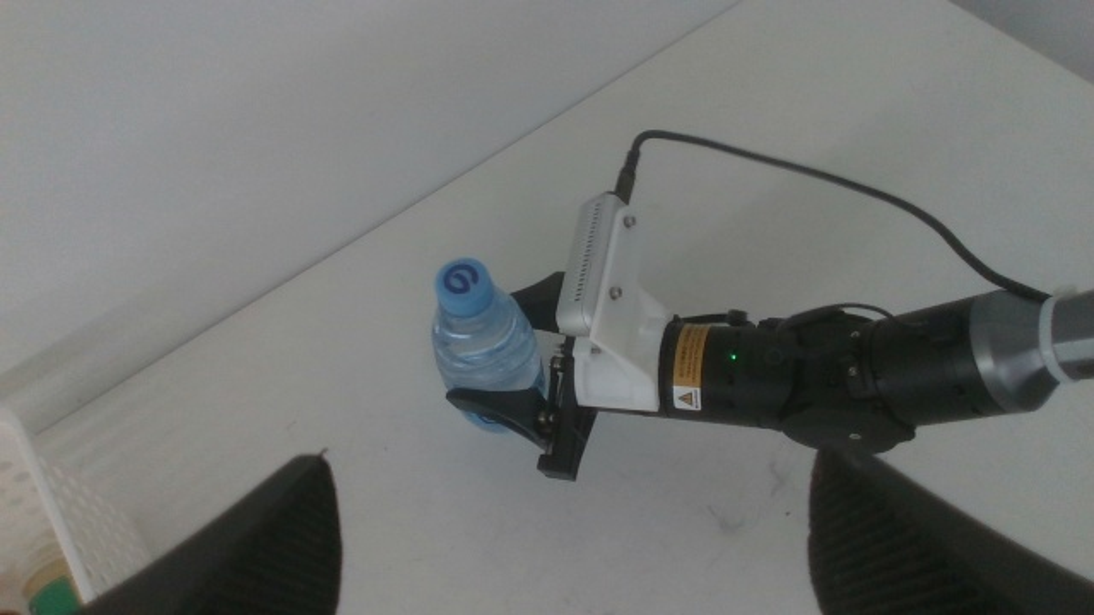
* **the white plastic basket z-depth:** 424 mm
